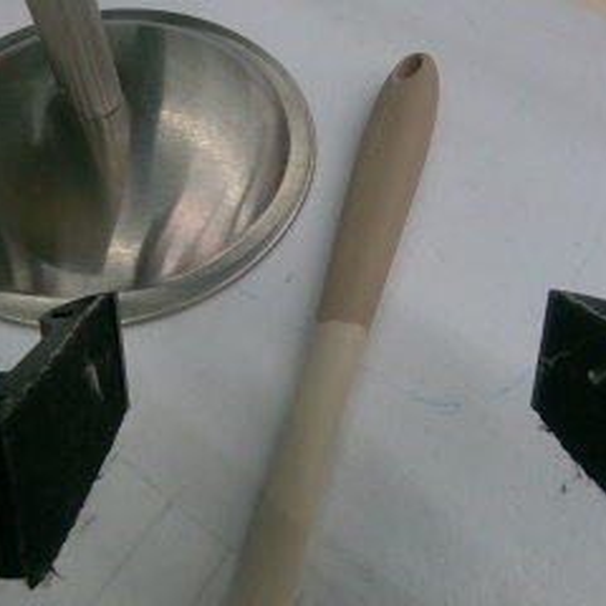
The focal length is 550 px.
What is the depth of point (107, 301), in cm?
8.6
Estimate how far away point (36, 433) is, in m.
0.065
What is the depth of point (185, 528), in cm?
13.6
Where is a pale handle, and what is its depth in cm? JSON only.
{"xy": [390, 162], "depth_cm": 17.3}
